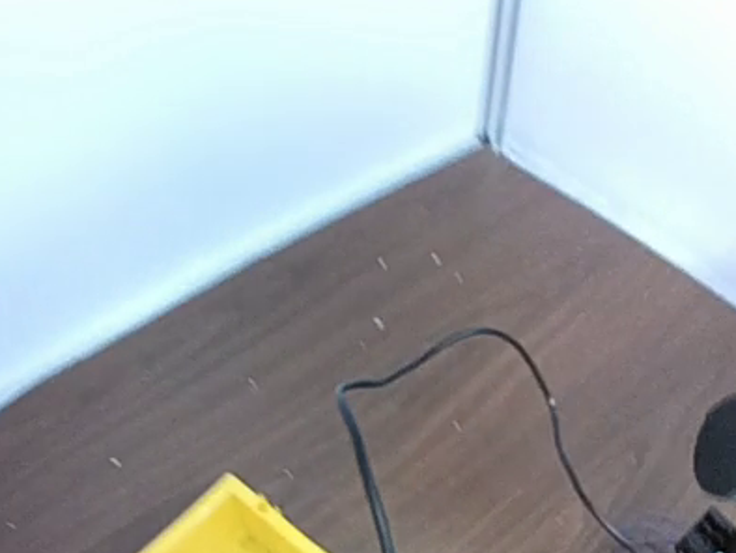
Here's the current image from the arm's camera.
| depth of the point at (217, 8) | 20.8 in |
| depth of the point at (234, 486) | 15.8 in |
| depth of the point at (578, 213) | 29.1 in |
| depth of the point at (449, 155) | 32.7 in |
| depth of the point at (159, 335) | 23.8 in |
